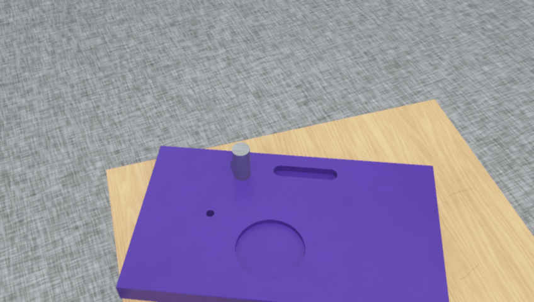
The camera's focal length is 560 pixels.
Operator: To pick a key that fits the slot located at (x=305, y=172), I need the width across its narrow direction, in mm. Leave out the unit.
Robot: 10
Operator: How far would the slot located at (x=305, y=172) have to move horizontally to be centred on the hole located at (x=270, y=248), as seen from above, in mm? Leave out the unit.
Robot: 70
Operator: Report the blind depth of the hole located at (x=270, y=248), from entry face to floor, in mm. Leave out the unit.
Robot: 4
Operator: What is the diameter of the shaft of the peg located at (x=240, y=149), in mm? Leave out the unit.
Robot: 13
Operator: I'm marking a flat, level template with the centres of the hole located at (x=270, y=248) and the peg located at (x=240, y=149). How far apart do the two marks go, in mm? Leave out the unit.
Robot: 67
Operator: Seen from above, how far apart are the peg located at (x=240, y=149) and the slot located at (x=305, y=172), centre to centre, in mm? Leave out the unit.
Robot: 46
